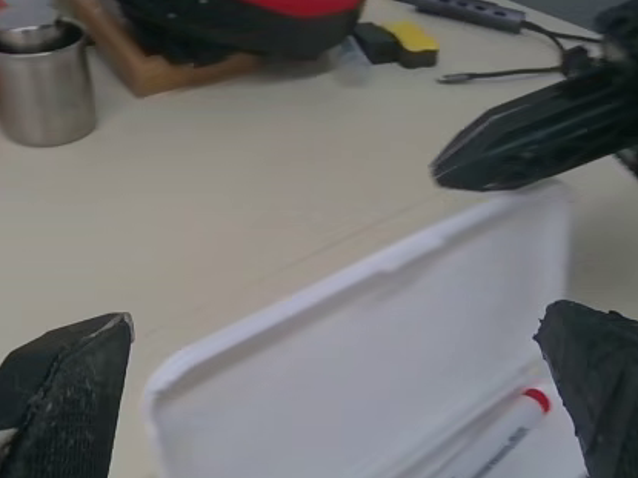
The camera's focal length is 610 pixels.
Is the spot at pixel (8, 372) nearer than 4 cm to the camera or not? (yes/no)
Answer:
No
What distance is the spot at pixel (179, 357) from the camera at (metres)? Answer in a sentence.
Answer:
The camera sees the spot at pixel (179, 357) at a depth of 0.165 m.
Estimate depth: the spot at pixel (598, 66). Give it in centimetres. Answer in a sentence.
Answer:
From where the picture was taken, the spot at pixel (598, 66) is about 22.3 cm away.
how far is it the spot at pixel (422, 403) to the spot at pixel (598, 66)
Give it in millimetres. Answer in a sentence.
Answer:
The actual distance between the spot at pixel (422, 403) and the spot at pixel (598, 66) is close to 143 mm.
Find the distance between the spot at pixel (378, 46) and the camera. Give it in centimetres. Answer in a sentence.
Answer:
In this image, the depth of the spot at pixel (378, 46) is roughly 58.4 cm.
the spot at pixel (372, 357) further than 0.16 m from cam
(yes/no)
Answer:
Yes
